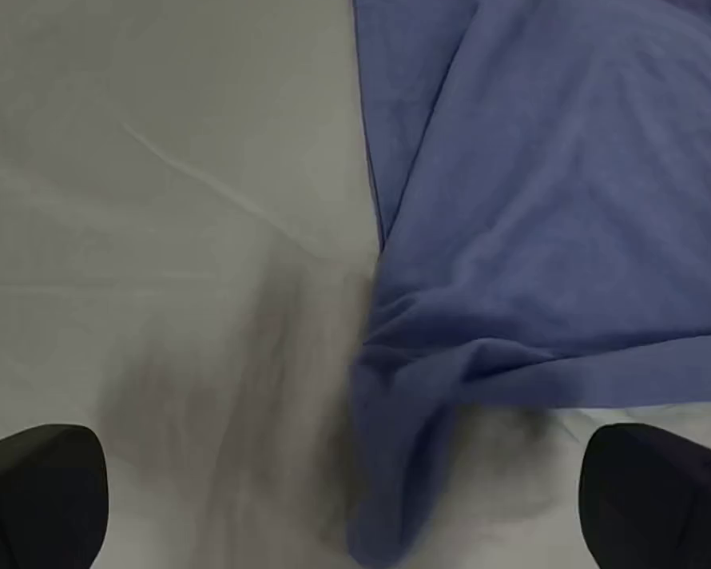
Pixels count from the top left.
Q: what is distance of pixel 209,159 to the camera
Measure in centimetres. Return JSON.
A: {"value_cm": 21.1}
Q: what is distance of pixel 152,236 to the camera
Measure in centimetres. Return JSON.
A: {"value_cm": 18.7}
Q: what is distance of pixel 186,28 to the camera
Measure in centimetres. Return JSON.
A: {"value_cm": 26.7}
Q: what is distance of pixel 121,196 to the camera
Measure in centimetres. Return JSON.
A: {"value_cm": 19.6}
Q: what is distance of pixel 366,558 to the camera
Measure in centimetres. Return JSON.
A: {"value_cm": 13.3}
